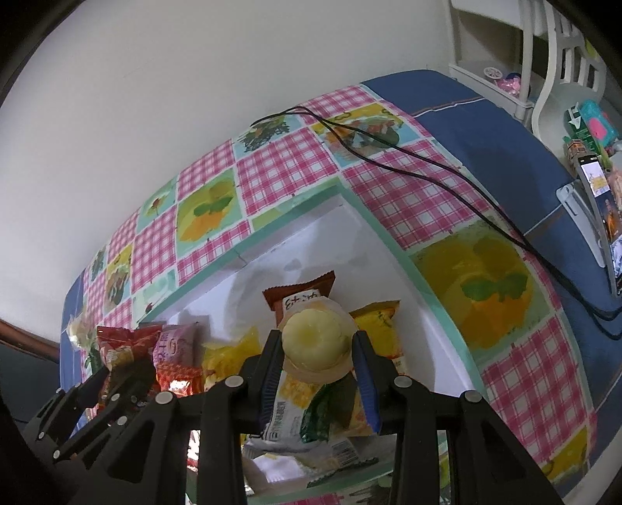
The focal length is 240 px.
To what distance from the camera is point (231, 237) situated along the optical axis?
27.5 cm

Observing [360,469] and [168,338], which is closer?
[360,469]

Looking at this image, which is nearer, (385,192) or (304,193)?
(385,192)

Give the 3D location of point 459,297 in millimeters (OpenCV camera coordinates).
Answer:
(120, 20, 173)

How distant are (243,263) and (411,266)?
0.545ft

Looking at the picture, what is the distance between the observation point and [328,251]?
0.225 meters

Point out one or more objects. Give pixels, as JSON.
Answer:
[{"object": "stand", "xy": [583, 224]}, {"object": "black cable", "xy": [408, 155]}]

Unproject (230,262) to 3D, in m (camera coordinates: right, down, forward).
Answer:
(-0.088, -0.012, 0.238)

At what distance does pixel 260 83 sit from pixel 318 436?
0.469 metres

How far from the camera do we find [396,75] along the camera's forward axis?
326mm

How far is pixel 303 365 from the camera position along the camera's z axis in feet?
0.310

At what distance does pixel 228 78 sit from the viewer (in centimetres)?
27.8

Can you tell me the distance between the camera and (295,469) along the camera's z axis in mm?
156

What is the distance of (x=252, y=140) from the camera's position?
1.111 ft

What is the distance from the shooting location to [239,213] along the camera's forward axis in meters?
0.282

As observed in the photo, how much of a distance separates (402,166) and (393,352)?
0.204 meters

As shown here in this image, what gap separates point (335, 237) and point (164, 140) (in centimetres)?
37.1

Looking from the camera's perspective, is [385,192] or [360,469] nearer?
[360,469]
